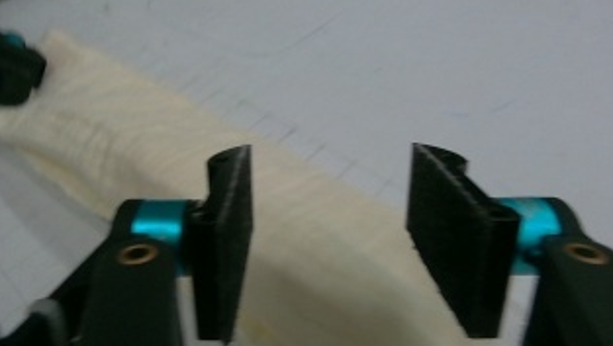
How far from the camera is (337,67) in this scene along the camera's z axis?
0.869ft

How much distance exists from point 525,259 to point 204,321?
0.198 feet

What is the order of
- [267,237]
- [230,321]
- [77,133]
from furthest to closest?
[77,133]
[267,237]
[230,321]

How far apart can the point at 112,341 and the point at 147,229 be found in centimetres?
2.9

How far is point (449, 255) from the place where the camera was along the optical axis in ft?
0.297

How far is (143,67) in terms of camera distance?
274mm

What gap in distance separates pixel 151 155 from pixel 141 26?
0.144 meters

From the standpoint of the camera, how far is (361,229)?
0.606ft

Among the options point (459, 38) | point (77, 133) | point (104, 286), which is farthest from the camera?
point (459, 38)

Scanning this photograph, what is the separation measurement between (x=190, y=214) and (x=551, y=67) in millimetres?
253

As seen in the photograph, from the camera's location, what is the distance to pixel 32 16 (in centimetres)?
33.0

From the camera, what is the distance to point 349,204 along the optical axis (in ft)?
0.636

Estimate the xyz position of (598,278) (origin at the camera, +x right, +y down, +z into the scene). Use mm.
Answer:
(44, 16, 66)

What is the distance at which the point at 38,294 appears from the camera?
168mm

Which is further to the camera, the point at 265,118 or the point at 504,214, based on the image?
the point at 265,118

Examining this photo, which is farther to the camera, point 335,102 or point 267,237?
point 335,102

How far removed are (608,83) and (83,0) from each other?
383 mm

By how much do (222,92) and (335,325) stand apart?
6.06 inches

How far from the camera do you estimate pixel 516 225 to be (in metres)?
0.074

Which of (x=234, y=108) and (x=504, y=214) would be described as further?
(x=234, y=108)

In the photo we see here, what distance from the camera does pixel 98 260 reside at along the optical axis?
0.068 metres

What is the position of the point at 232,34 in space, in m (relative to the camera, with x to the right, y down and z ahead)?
(-0.053, -0.098, 0.297)

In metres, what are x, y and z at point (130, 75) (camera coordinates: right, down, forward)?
(-0.114, -0.063, 0.267)
